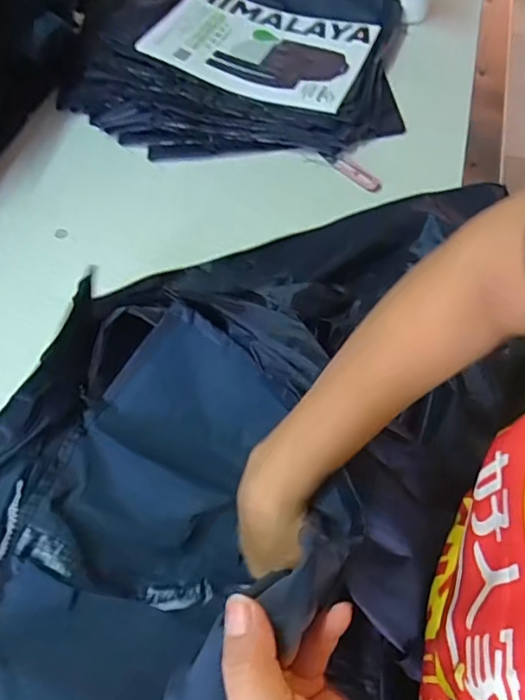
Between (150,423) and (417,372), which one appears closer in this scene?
(417,372)

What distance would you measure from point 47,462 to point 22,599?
0.354 ft

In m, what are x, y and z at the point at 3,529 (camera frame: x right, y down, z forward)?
(-0.196, 0.144, 0.455)

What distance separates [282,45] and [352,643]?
78.7cm

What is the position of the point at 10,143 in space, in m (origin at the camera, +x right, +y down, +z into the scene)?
(-0.319, -0.266, 0.812)

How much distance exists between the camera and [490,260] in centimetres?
31.4

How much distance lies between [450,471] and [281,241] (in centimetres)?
33.6

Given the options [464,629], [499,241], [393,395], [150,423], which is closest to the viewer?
[464,629]

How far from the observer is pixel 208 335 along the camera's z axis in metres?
0.52

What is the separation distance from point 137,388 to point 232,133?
0.40 metres

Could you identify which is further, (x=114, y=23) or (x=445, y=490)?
(x=114, y=23)

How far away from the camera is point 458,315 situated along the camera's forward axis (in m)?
0.33

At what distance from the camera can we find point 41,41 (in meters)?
0.77

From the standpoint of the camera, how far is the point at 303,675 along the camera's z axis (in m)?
0.25

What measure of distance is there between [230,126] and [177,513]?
51.8 cm

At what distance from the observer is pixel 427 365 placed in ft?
1.11

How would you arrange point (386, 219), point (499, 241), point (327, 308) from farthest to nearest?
1. point (386, 219)
2. point (327, 308)
3. point (499, 241)

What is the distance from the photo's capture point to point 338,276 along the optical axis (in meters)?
0.62

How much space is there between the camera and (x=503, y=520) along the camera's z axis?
0.25 m

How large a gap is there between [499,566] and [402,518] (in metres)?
0.18

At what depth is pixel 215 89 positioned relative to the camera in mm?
785

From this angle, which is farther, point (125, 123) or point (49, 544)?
point (125, 123)

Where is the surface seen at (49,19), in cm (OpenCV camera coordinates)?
(-25.1, -40.4, 77.0)
